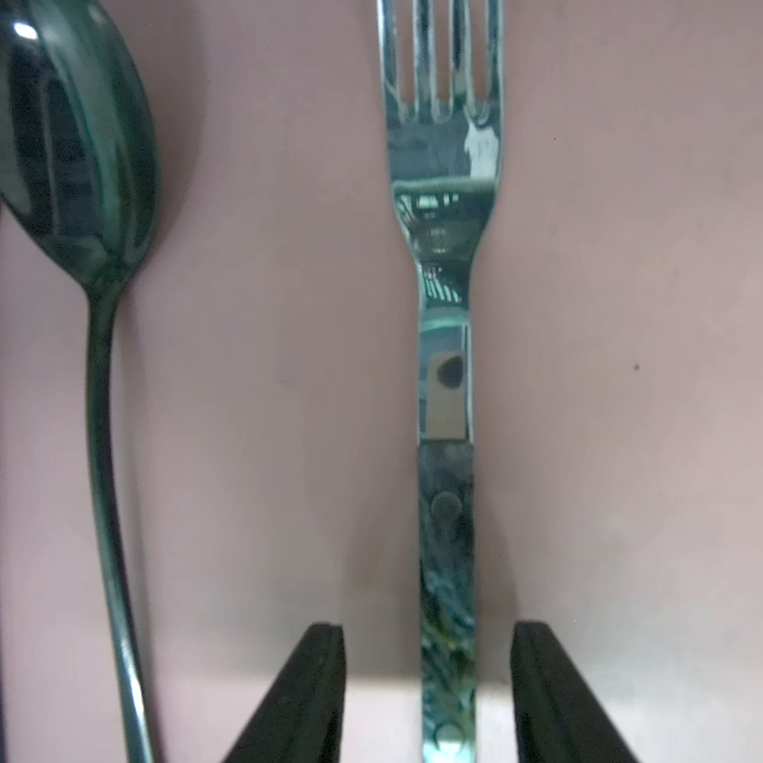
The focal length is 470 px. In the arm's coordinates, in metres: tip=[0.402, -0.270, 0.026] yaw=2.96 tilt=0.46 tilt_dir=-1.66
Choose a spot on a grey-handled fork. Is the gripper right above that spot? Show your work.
Grey-handled fork: at (442, 135)
Spot straight below the gripper: (429, 629)
Offset right in the picture ≈ 0.004 m
Offset up in the picture ≈ 0.098 m
Picture right, in the arm's axes = (cos(yaw), sin(yaw)) = (cos(2.96), sin(2.96)) = (-0.984, 0.181)
Picture up, in the arm's axes = (-sin(yaw), cos(yaw)) = (-0.181, -0.984)
Move = offset right × picture right + offset up × picture up = 0.004 × (-0.984, 0.181) + 0.098 × (-0.181, -0.984) = (-0.022, -0.096) m
Target = tip + move = (0.402, -0.270) + (-0.022, -0.096) = (0.380, -0.366) m
Distance to move = √((-0.022)² + (-0.096)²) = 0.098 m
Lined up (within 0.02 m)? 0.098 ≥ 0.02, so no
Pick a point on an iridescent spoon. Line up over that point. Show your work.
Iridescent spoon: at (48, 76)
Spot straight below the gripper: (429, 629)
Offset right in the picture ≈ -0.070 m
Offset up in the picture ≈ 0.105 m
Picture right, in the arm's axes = (cos(yaw), sin(yaw)) = (cos(2.96), sin(2.96)) = (-0.984, 0.181)
Picture up, in the arm's axes = (-sin(yaw), cos(yaw)) = (-0.181, -0.984)
Move = offset right × picture right + offset up × picture up = -0.070 × (-0.984, 0.181) + 0.105 × (-0.181, -0.984) = (0.050, -0.116) m
Target = tip + move = (0.402, -0.270) + (0.050, -0.116) = (0.452, -0.386) m
Distance to move = √(0.050² + (-0.116)²) = 0.126 m
Already lined up (within 0.02 m)? 0.126 ≥ 0.02, so no
